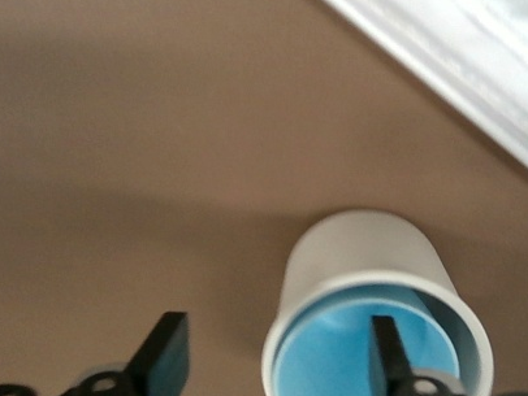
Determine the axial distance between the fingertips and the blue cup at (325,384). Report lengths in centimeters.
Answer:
~7.1cm.
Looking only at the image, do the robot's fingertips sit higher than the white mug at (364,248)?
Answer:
No.
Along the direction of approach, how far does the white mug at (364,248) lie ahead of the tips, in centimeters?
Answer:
~6.3cm.
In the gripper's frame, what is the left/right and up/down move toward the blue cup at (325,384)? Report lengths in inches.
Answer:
Right: 0.7in, then down: 2.0in.
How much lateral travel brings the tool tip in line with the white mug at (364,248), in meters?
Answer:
Right: 0.035m.
